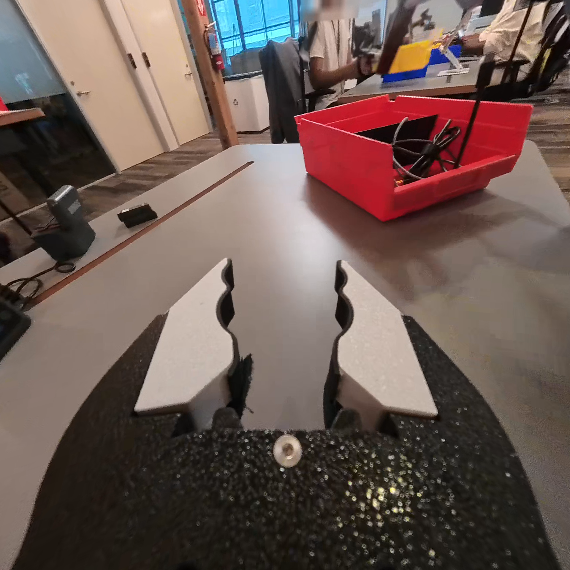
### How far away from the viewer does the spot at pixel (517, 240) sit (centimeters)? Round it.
28

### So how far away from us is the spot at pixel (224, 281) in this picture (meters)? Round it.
0.11

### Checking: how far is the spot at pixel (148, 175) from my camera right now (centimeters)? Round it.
317

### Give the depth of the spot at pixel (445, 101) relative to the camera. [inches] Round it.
15

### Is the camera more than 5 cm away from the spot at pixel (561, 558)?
Yes.

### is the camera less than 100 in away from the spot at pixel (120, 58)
No.

